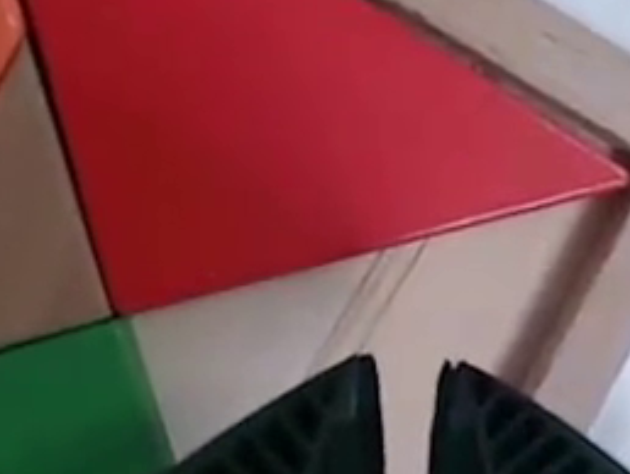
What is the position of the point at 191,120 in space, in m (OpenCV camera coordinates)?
(-0.016, -0.015, 0.148)

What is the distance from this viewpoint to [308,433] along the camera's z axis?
119mm

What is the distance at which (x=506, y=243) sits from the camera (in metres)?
0.153

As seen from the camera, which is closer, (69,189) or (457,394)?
(457,394)

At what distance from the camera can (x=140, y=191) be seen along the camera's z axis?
14.8 cm

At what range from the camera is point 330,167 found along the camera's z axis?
0.148m

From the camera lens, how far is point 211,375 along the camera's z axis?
0.500 feet

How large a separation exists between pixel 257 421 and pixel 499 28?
0.063 meters

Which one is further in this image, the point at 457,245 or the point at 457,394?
the point at 457,245

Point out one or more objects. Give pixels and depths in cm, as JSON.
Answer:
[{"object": "square wooden tray", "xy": [604, 311], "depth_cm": 14.9}]

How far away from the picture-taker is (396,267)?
0.502ft

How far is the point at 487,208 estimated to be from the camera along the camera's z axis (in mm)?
149

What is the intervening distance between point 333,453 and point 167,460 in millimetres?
42

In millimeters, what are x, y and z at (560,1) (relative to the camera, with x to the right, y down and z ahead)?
(34, -33, 153)

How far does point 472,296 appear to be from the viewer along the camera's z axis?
153mm
